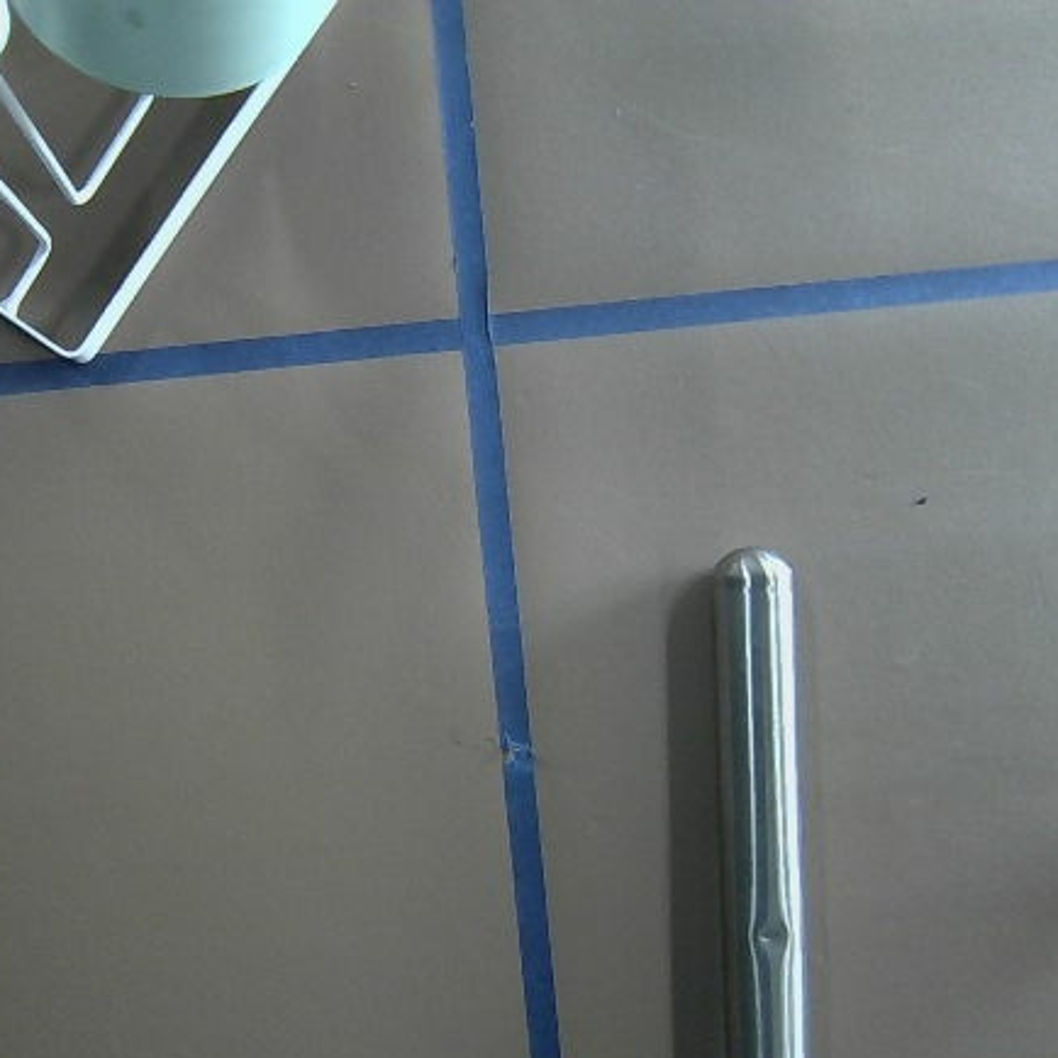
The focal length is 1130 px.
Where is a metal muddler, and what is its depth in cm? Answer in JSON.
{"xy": [756, 583], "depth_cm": 34.2}
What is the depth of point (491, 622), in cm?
35.9
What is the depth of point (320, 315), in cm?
35.1
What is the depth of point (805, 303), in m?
0.355
